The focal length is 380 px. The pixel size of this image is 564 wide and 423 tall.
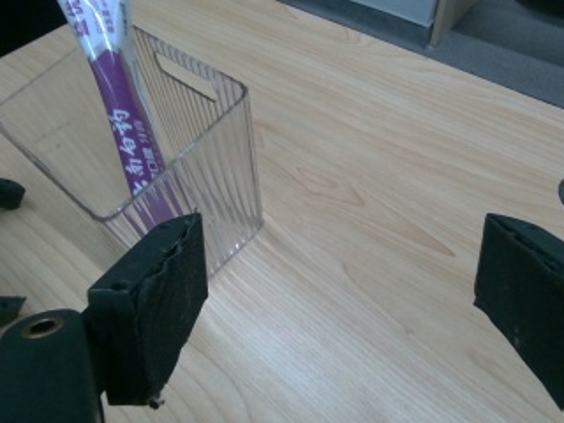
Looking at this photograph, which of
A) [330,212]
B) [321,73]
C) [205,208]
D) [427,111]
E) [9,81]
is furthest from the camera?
[9,81]

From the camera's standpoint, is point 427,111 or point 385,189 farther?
point 427,111

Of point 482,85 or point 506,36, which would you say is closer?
point 482,85

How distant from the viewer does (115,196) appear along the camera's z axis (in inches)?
11.38

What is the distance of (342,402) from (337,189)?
148 millimetres

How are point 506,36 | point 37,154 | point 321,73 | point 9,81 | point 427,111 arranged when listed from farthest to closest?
point 506,36, point 9,81, point 321,73, point 427,111, point 37,154

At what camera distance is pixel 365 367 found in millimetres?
218

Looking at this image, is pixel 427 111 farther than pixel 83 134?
Yes

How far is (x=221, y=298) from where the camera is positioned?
0.823ft

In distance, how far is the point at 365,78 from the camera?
36.2 centimetres

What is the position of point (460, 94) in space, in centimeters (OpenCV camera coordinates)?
(16.4, -10.7, 33.9)

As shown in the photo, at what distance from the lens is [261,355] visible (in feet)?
0.749

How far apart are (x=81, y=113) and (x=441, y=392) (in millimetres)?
265

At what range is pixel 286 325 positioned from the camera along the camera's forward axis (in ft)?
0.776

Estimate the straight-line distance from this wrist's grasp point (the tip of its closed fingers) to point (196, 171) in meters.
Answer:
0.094

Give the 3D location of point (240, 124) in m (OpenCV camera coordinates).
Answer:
(-0.020, -0.043, 0.189)

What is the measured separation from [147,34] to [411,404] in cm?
25.2

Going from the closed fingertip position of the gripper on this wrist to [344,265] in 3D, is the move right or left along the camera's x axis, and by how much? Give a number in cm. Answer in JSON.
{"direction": "right", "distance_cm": 2.5}

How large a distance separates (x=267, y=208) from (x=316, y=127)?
9.2 centimetres

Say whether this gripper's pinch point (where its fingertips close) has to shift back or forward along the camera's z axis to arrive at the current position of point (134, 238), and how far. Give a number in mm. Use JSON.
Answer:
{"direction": "forward", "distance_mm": 61}

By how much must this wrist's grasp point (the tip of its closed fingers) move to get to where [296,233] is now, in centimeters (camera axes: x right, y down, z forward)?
(-0.6, 0.9, 16.2)

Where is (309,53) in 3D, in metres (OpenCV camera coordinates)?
(0.028, -0.161, 0.389)

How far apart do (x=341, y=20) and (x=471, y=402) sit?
5.213 feet

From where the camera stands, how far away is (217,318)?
244mm

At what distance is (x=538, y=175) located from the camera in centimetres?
28.1

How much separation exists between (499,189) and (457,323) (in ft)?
0.377

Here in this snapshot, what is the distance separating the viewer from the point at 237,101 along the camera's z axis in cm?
18.0
